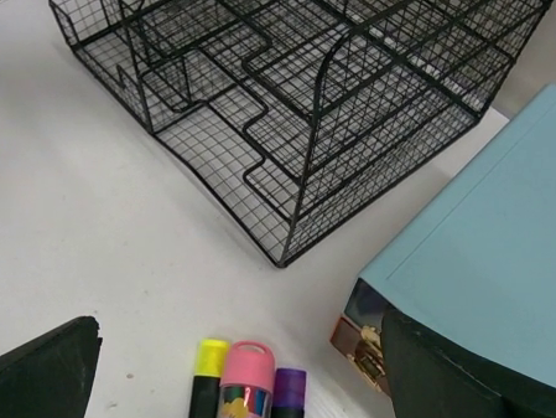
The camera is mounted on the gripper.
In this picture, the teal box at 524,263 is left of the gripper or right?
Going by the photo, right.

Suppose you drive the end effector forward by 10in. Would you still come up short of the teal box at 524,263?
No

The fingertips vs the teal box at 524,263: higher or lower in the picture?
In the picture, the fingertips appear lower than the teal box at 524,263.

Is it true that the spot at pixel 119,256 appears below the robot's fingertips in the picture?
No.

